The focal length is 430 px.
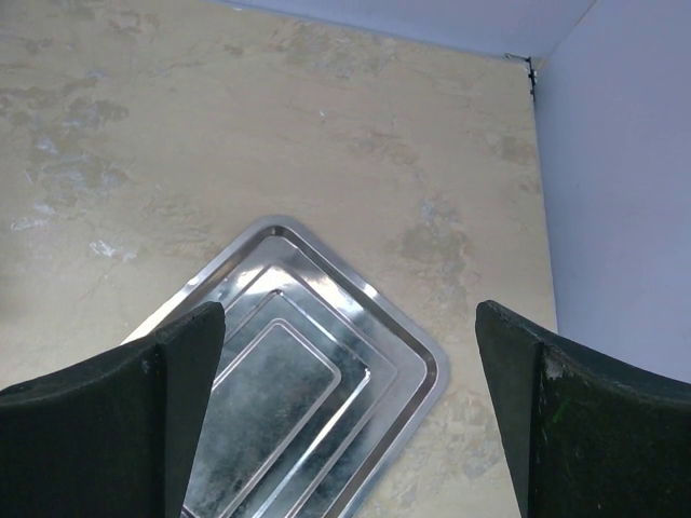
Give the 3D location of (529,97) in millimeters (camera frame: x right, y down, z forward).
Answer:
(247, -233, 587)

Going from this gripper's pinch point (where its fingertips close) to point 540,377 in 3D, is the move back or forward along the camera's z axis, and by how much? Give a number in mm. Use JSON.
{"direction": "back", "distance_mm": 51}

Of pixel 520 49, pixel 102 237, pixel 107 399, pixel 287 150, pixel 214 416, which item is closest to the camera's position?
pixel 107 399

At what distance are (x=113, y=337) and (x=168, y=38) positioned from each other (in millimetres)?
361

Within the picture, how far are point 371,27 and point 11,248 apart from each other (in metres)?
0.502

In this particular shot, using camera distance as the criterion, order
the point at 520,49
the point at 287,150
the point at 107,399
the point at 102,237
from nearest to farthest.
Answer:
1. the point at 107,399
2. the point at 102,237
3. the point at 287,150
4. the point at 520,49

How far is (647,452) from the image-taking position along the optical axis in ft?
0.208

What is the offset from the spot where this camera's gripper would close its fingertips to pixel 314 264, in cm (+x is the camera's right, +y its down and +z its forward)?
(-3.9, -1.5, 30.1)

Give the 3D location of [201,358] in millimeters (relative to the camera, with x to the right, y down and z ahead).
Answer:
(-45, 28, 126)

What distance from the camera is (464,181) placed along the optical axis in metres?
0.521

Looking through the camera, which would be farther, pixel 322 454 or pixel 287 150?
pixel 287 150

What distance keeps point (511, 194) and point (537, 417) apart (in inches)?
18.49

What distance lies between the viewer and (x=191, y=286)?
41.3cm

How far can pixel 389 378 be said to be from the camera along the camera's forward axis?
0.427m

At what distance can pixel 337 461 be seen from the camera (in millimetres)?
394

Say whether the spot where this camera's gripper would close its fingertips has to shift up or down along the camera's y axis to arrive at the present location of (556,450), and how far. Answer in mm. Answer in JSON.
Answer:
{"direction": "down", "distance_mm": 25}

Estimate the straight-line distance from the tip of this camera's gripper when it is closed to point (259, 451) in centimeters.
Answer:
29.4

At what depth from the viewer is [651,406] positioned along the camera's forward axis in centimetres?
6.2

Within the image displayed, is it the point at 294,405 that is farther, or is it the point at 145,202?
the point at 145,202

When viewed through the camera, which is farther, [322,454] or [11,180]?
[11,180]

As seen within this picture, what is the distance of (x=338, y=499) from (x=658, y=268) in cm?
36.6

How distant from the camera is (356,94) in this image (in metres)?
0.533

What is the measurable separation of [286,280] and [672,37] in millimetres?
447

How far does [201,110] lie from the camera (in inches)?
19.10

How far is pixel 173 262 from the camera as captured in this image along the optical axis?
1.394 ft

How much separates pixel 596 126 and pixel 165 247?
50.3cm

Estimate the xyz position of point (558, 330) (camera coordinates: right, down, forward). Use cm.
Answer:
(23.9, 7.7, 48.9)
